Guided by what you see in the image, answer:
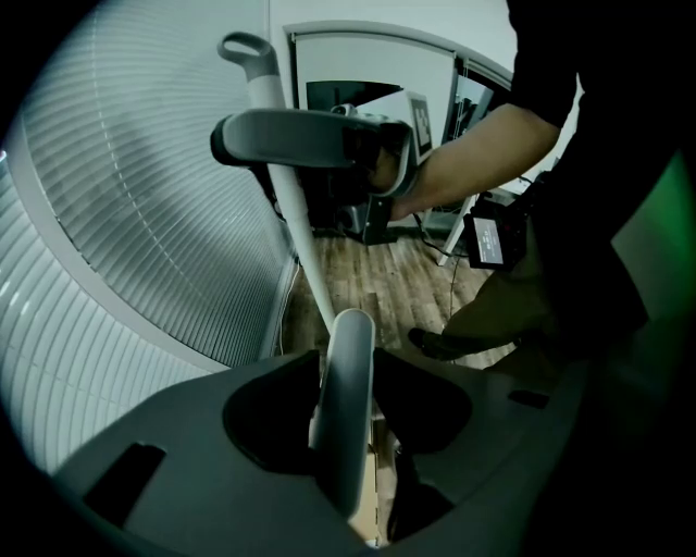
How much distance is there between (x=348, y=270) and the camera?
1.198 metres

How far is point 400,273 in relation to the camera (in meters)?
1.187

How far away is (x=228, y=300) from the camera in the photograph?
20.44 inches

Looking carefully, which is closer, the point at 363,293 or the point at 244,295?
the point at 244,295

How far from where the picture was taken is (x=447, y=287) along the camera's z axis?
43.32 inches

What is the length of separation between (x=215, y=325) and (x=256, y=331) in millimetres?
279

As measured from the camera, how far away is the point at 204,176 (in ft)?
1.165

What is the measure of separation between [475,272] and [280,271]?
1.551m

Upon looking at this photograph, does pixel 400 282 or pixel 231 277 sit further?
pixel 400 282

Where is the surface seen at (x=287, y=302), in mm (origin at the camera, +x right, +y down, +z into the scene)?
(-375, 180, 1015)

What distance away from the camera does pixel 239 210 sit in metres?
0.565

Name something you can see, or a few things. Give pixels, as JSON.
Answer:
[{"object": "pale rounded plastic handle", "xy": [351, 360]}]

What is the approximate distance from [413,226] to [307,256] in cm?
167.7

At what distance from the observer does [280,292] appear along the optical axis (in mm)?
989

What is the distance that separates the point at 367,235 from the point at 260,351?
2.734ft

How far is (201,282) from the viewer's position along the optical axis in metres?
0.390

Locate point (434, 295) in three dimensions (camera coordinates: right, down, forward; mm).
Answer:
(618, 142, 1060)
